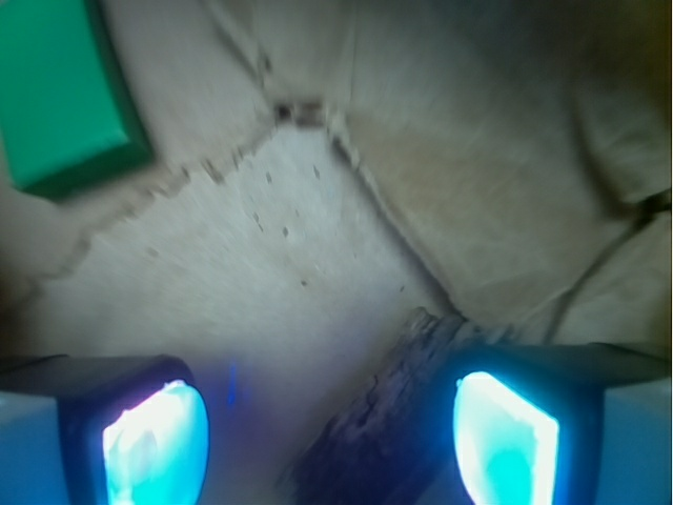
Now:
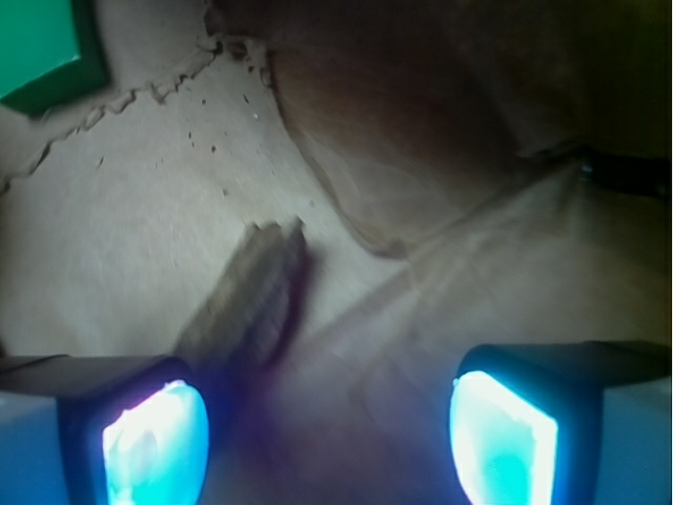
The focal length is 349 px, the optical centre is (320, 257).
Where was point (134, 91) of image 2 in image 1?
[186, 169]
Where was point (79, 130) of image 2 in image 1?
[124, 218]
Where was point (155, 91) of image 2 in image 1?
[211, 168]
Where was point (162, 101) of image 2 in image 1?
[221, 180]
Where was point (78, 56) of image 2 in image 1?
[123, 132]
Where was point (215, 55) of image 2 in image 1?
[276, 125]
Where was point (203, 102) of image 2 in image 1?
[268, 179]
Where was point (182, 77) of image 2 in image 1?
[241, 152]
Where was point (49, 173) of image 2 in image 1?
[90, 270]
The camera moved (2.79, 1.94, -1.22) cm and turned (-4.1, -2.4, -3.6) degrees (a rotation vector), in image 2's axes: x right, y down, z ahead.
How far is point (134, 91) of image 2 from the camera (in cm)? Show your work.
Same point in image 1: (186, 169)
Lens distortion: too large to triangulate
Estimated depth ≈ 10.6 cm
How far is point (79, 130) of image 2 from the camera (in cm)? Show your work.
Same point in image 1: (124, 218)
Lens distortion: too large to triangulate
Estimated depth ≈ 10.3 cm
